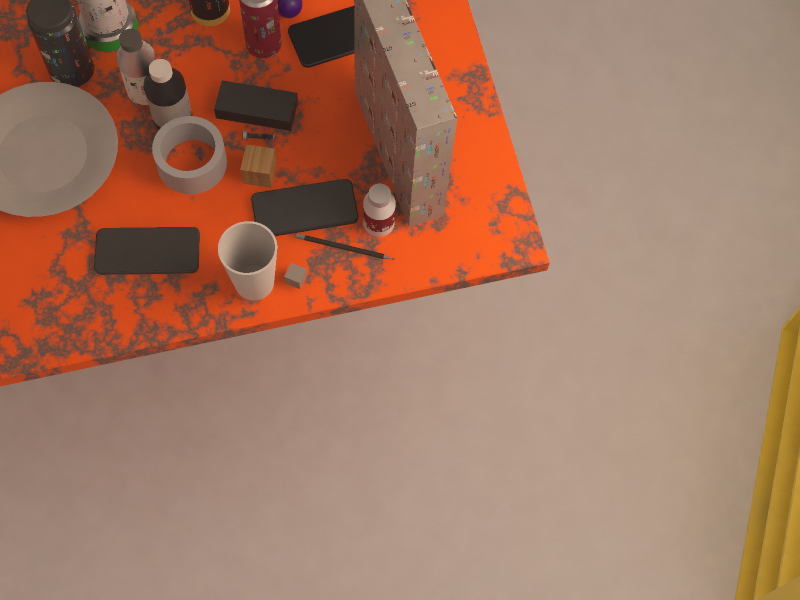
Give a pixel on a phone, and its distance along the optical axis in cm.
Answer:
[147,250], 173.2 cm

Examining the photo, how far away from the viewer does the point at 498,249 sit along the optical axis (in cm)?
175.7

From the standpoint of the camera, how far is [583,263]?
2593 mm

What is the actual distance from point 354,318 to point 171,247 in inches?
32.89

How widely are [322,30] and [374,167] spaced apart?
23.9cm

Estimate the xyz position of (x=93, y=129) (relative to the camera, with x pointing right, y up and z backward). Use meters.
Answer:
(-0.438, 0.244, -1.800)

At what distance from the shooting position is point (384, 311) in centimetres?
253.9

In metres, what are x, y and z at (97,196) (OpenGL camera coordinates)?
(-0.426, 0.146, -1.770)

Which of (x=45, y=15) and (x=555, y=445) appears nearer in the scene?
(x=45, y=15)

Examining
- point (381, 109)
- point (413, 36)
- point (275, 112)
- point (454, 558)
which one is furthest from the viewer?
point (454, 558)

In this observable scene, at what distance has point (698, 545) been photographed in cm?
237.6

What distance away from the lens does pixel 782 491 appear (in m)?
2.27

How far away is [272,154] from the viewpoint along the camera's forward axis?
175.8 cm

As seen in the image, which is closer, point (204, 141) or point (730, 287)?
point (204, 141)

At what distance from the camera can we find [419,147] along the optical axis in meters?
1.56

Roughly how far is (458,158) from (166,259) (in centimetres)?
43.9

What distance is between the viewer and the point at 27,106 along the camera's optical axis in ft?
5.94

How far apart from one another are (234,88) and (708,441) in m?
1.21
